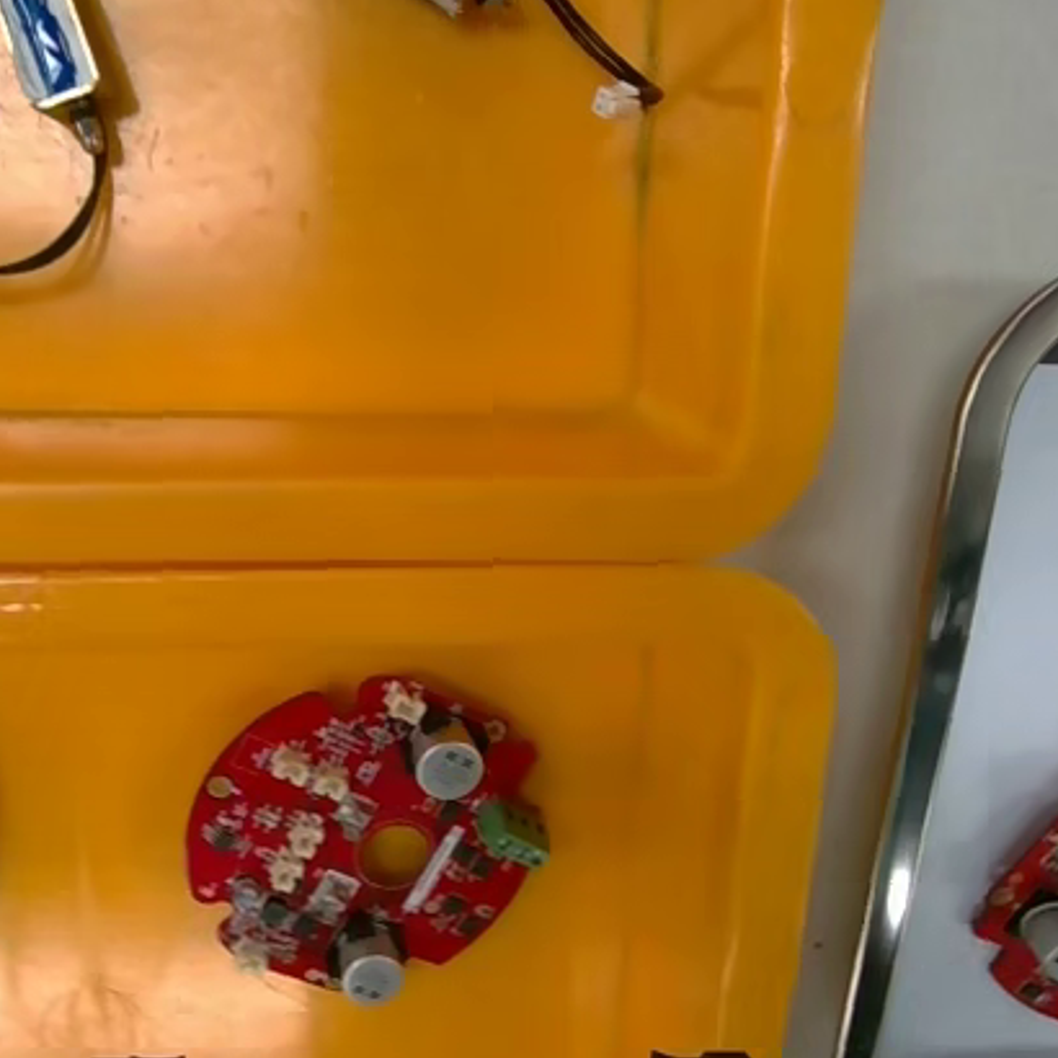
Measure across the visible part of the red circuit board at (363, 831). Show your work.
Real size ≈ 7.5 cm
Opposite edges: (191, 817), (479, 842)
Apparent size = sqrt((479 - 191)^2 + (842 - 817)^2) = 289 px
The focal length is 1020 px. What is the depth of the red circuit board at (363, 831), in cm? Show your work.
Distance = focal length * real size / apparent size = 1020 * 7.5 / 289 = 26.5 cm
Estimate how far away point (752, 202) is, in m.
0.173
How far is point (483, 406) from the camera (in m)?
0.241
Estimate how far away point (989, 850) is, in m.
0.280
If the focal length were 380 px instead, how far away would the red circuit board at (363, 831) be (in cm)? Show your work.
Distance = focal length * real size / apparent size = 380 * 7.5 / 289 = 9.9 cm
